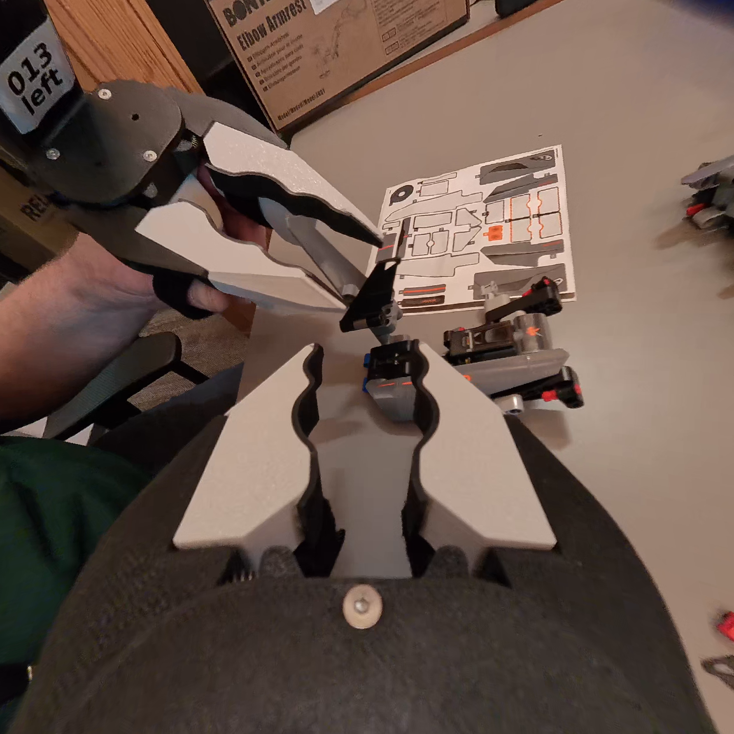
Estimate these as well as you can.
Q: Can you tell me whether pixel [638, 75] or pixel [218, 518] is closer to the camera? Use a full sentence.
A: The nearer to the camera, of pixel [638, 75] and pixel [218, 518], is pixel [218, 518].
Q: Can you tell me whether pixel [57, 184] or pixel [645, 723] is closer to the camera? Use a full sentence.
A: The nearer to the camera, of pixel [57, 184] and pixel [645, 723], is pixel [645, 723].
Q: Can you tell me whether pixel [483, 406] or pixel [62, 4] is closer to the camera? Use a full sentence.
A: The nearer to the camera, of pixel [483, 406] and pixel [62, 4], is pixel [483, 406].
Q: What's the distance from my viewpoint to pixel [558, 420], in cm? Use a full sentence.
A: Pixel [558, 420] is at a depth of 17.3 centimetres.
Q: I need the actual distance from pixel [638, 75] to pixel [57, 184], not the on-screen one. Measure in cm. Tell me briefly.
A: Straight-line distance, pixel [638, 75] to pixel [57, 184]: 41.5 centimetres.
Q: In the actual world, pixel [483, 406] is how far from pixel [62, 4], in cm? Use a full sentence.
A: The vector from pixel [483, 406] to pixel [62, 4] has a length of 55.1 centimetres.
